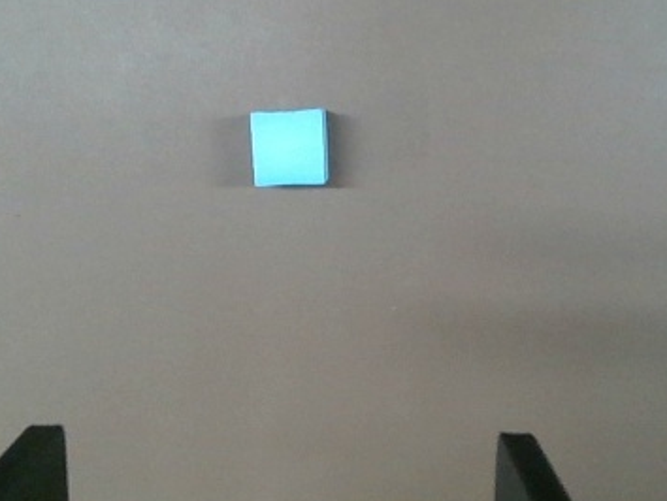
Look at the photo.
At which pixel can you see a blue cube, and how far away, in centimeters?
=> (289, 147), 59.1 cm
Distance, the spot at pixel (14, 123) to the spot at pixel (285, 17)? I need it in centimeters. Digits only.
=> 26.6
